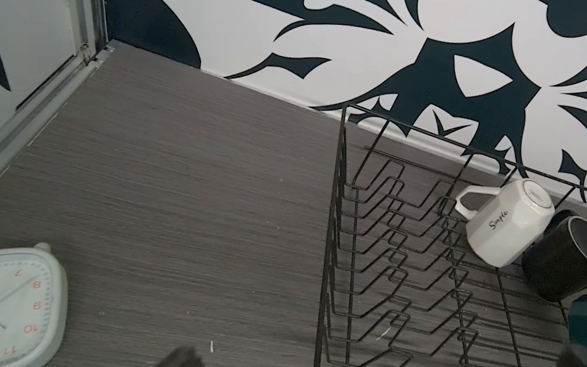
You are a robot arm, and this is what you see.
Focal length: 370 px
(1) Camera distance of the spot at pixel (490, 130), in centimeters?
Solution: I'd say 64.8 cm.
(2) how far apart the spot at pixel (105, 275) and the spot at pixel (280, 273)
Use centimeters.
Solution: roughly 17.3 cm
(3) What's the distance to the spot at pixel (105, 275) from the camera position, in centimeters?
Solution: Somewhere near 41.6 cm.
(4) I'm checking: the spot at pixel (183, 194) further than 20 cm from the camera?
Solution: yes
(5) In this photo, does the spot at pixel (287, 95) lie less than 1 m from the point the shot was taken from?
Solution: yes
